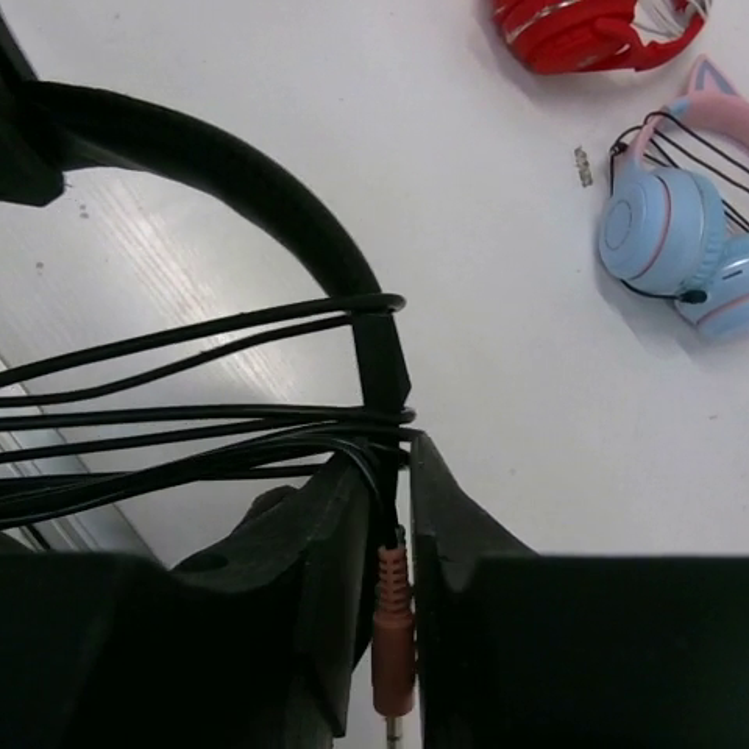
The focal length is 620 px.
Lining my fingers up with the red headphones takes a sideways move of 10 cm right.
The fingertips would draw even with the red headphones after a forward move of 35 cm.
